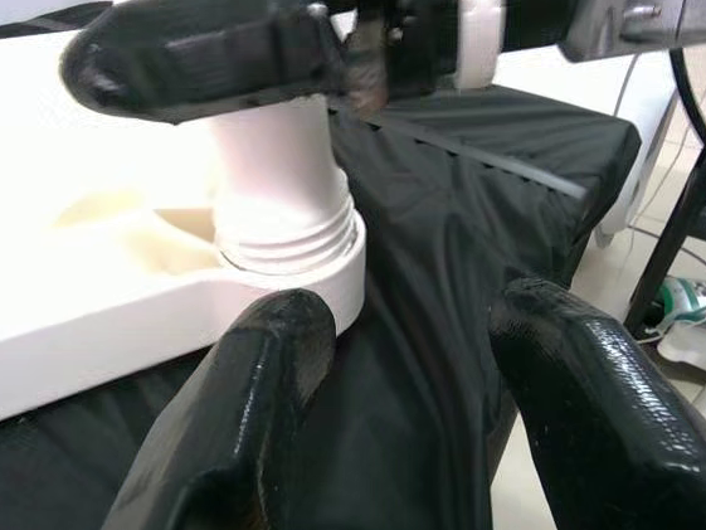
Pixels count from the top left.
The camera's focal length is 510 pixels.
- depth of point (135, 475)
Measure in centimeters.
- 6.3 cm
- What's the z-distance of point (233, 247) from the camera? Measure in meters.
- 0.167 m
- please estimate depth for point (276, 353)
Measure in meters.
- 0.072 m
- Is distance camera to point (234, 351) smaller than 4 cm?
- No
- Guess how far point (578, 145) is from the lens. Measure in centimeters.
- 29.6 cm
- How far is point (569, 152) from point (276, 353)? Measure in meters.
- 0.267 m
